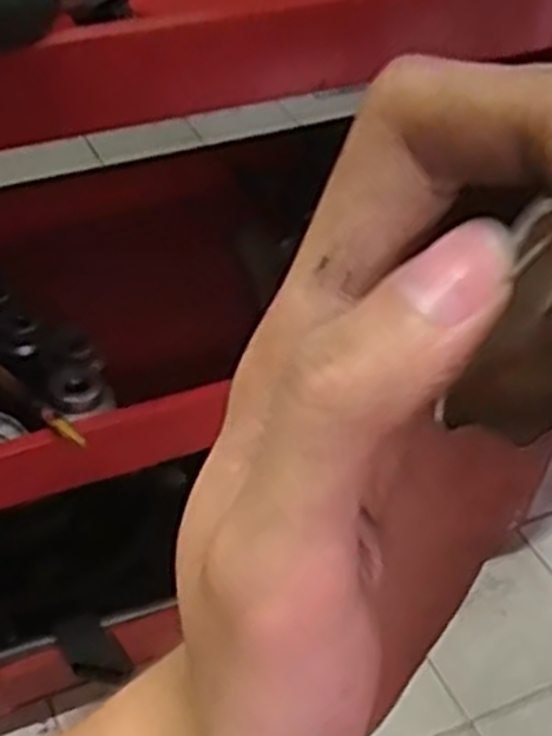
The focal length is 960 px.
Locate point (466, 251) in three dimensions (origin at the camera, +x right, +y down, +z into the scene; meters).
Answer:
(0.025, -0.015, 0.132)

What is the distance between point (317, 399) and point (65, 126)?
45.7cm

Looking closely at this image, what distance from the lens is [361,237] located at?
0.138 m

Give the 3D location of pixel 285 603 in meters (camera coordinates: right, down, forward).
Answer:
(0.001, 0.033, 0.132)

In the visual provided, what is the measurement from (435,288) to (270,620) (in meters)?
0.051

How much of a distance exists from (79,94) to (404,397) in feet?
1.451

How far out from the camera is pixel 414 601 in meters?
0.191

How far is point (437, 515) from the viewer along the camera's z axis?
0.184 meters

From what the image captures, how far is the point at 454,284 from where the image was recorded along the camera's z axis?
0.428ft

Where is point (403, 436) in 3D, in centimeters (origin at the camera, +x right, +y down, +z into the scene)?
(2.2, 1.2, 16.9)

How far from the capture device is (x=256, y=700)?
5.58 inches

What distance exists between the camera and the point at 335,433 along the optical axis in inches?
4.79

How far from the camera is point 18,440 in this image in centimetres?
70.4

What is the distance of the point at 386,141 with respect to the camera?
0.444ft

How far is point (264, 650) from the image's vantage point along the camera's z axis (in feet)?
0.447

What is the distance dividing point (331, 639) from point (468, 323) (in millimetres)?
49
